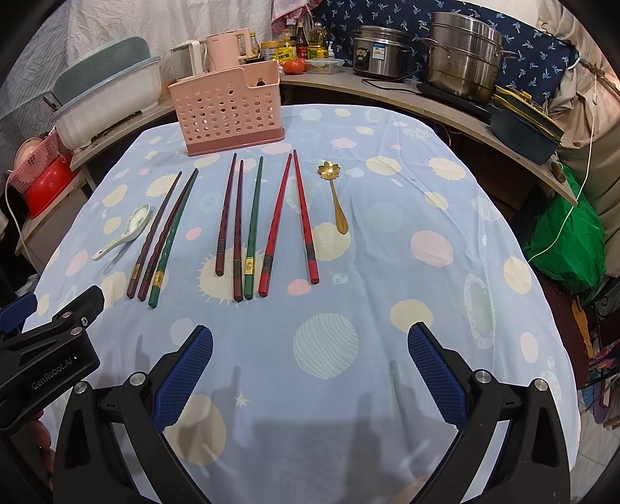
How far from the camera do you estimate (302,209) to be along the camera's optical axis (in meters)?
0.259

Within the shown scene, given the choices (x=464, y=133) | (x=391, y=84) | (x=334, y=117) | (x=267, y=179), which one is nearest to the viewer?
(x=267, y=179)

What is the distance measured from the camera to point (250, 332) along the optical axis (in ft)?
0.575

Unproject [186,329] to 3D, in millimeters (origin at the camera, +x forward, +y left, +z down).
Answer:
(174, 104, 57)

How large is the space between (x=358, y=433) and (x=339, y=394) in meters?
0.031

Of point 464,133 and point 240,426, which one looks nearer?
point 240,426

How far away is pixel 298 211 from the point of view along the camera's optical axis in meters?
0.262

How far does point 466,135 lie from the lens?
52.8 centimetres

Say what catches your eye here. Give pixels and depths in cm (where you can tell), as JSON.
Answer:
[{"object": "small gold spoon", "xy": [336, 197], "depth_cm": 27.2}, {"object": "green bag", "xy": [569, 240]}, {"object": "pink perforated holder", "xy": [229, 112], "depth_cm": 32.6}, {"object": "white ceramic spoon", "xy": [126, 233], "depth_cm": 24.4}, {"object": "rice cooker", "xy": [381, 50]}]

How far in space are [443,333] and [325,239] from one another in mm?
139

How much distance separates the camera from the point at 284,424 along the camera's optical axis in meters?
0.130

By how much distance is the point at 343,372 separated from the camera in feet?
0.501

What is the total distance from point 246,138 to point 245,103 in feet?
0.216

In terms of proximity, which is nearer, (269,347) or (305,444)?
(305,444)

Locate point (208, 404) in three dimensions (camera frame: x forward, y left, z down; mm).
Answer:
(136, 73, 101)

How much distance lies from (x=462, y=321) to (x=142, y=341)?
0.896ft

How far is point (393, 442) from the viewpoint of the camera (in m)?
0.118

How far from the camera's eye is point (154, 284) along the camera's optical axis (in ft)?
0.646
